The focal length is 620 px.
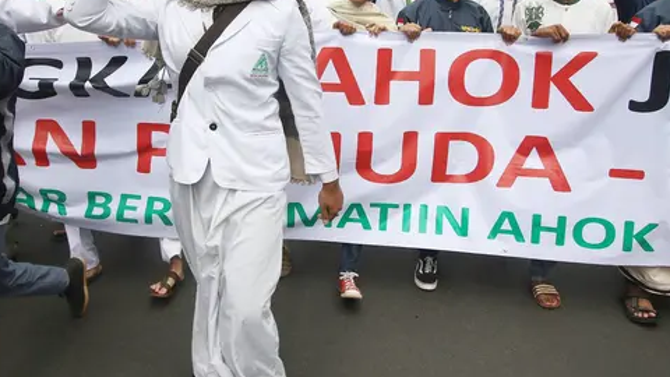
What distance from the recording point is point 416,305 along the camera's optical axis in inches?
132

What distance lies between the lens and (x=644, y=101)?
10.5 feet

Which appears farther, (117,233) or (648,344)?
(117,233)

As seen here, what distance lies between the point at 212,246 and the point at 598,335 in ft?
6.61

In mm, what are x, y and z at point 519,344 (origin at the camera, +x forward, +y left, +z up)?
(3006, -875, -735)

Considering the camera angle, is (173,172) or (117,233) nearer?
(173,172)

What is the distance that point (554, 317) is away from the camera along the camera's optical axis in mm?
3256

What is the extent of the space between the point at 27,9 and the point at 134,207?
54.0 inches

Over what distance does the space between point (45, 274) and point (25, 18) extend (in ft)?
3.79

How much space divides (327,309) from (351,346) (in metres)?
0.39

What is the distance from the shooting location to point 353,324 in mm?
3165

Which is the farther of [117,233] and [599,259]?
[117,233]

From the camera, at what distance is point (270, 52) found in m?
2.06

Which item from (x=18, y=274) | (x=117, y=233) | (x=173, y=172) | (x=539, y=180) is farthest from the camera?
(x=117, y=233)

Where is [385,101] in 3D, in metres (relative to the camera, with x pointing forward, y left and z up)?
(3.35, -0.28, 0.48)

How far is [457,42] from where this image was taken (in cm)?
325

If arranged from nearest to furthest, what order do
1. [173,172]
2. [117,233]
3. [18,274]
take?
[173,172] < [18,274] < [117,233]

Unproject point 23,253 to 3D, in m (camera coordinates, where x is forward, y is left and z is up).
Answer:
(3.95, 2.02, -0.42)

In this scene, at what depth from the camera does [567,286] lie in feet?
11.8

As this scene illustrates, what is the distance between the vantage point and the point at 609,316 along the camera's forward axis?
328cm

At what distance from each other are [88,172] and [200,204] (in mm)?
1707

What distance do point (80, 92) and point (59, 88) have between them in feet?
0.42

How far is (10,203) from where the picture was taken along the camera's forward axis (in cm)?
228
